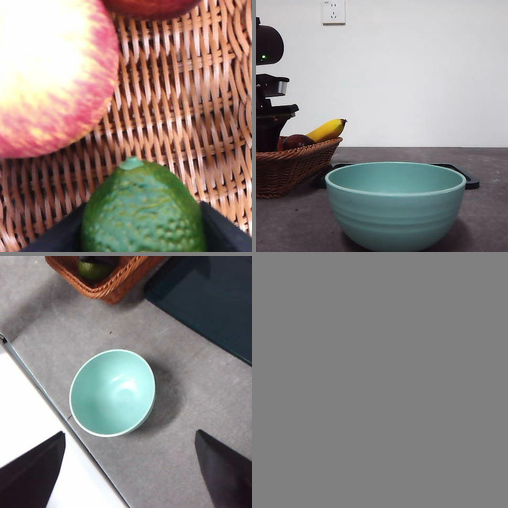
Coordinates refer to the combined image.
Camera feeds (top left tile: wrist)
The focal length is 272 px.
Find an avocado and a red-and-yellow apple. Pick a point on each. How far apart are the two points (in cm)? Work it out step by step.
Avocado: at (143, 234), depth ~ 8.3 cm
Red-and-yellow apple: at (21, 78), depth ~ 7.4 cm
Offset in the image plane ~ 5.6 cm
Depth offset = 8.3 - 7.4 = 0.9 cm
Total distance = sqrt(offset in the image plane**2 + depth offset**2) = sqrt(5.6**2 + 0.9**2) = 5.7 cm
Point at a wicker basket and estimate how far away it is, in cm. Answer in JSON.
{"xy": [236, 120], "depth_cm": 14.7}
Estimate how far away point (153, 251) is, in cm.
8.1
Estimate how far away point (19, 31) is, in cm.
7.2
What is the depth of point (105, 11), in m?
0.09
